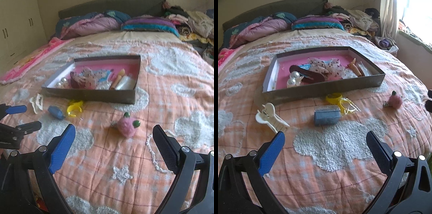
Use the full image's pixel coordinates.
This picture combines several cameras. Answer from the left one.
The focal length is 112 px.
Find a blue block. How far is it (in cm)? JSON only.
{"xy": [56, 112], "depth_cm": 23.9}
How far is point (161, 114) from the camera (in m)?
0.225
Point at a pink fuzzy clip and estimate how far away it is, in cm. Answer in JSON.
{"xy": [127, 125], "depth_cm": 18.8}
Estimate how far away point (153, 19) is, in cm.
95.8
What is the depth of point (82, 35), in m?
1.259
